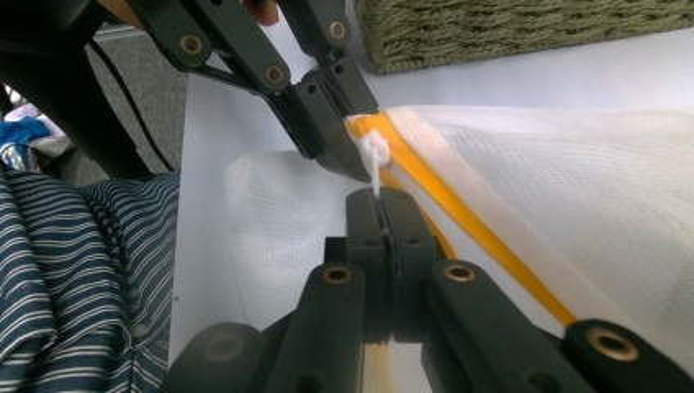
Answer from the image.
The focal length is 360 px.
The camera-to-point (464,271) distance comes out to 2.8in.
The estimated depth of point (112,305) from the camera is 8.5in.
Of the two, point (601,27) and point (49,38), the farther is point (49,38).
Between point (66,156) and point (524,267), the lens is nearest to point (524,267).
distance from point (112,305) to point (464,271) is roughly 8.9in
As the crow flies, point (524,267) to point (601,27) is 8.0in.
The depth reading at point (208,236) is 7.1in.
